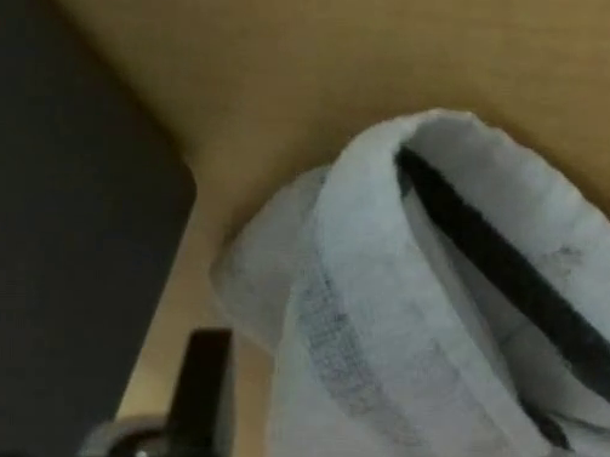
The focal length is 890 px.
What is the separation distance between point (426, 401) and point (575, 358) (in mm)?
47

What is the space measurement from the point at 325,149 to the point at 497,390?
0.254 feet

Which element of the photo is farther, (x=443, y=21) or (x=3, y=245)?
(x=443, y=21)

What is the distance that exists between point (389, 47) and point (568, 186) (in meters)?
0.058

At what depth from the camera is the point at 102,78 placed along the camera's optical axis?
0.227 m

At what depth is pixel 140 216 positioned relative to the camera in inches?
8.68

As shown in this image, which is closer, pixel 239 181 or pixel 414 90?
pixel 414 90

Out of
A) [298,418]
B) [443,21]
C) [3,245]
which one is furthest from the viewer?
[298,418]

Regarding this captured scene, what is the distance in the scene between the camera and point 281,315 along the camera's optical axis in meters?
0.252

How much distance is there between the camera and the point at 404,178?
0.746ft

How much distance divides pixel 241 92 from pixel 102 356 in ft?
0.259

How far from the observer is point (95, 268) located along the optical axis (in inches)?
7.93

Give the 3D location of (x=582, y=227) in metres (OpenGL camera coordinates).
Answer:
(0.071, 0.000, -0.227)

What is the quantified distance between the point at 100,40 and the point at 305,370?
9.9 cm

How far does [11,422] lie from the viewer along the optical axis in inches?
6.70

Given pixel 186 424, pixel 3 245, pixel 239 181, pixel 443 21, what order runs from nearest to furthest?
1. pixel 186 424
2. pixel 3 245
3. pixel 443 21
4. pixel 239 181

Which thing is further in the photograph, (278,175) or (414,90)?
(278,175)

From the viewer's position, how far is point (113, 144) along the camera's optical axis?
22.1 centimetres

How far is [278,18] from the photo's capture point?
0.699 feet

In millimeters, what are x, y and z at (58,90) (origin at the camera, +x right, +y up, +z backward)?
(-58, 32, -211)

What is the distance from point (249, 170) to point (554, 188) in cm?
8.3

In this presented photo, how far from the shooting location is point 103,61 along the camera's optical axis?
0.234 metres

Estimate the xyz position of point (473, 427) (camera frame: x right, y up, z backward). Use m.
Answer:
(0.041, -0.049, -0.217)
